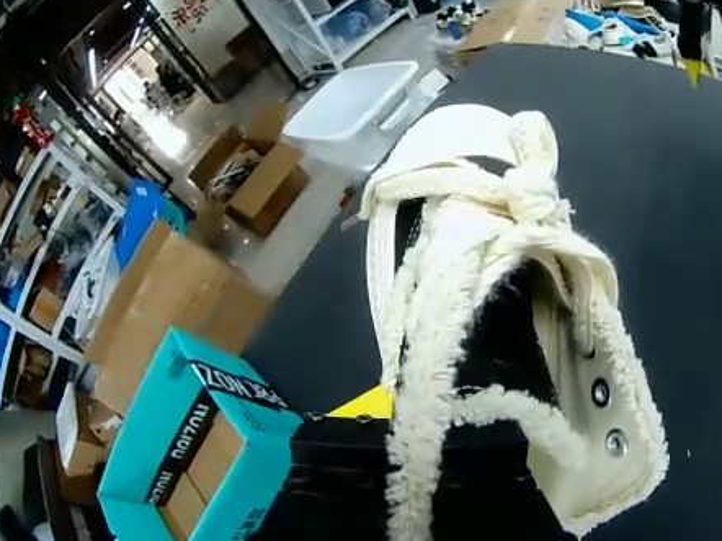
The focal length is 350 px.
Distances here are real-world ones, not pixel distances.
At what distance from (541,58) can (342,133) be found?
1.572 feet

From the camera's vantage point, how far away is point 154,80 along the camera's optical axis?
8.423 ft

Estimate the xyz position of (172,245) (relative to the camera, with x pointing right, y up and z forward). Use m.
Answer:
(-0.415, 0.049, 0.675)

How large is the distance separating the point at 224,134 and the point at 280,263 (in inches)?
37.71

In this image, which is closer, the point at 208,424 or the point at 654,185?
the point at 654,185

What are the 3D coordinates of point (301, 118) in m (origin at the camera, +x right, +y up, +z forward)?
(-0.199, 0.472, 1.004)

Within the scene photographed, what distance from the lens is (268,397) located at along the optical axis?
0.393 metres

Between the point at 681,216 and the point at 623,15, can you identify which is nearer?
the point at 681,216

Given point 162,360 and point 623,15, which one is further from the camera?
point 623,15

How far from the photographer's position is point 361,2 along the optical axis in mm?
2476

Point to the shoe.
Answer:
(497, 347)

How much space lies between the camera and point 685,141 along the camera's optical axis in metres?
0.294

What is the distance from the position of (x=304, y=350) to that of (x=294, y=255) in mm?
1308

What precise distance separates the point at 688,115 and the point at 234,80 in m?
3.520

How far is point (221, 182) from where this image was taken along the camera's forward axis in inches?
78.49

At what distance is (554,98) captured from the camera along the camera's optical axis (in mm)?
450

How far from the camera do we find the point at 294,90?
9.810 feet

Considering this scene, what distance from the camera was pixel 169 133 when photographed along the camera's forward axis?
2917 millimetres
